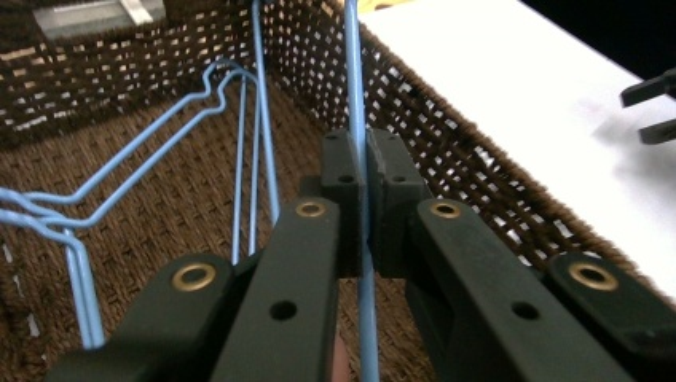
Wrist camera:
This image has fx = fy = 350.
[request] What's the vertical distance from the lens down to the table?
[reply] Around 23.7 centimeters.
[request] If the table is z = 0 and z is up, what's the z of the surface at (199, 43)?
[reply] Around 3.8 centimeters.
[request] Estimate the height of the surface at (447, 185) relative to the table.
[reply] Around 7.2 centimeters.
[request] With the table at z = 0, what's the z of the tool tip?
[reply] Around 15.4 centimeters.
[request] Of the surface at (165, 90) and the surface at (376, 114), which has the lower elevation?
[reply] The surface at (165, 90).
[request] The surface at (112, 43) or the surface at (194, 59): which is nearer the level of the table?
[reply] The surface at (194, 59).
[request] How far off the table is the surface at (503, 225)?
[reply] Around 8.2 centimeters.
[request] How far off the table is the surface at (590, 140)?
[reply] Around 0.0 centimeters.
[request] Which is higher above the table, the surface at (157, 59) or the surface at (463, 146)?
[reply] The surface at (463, 146).
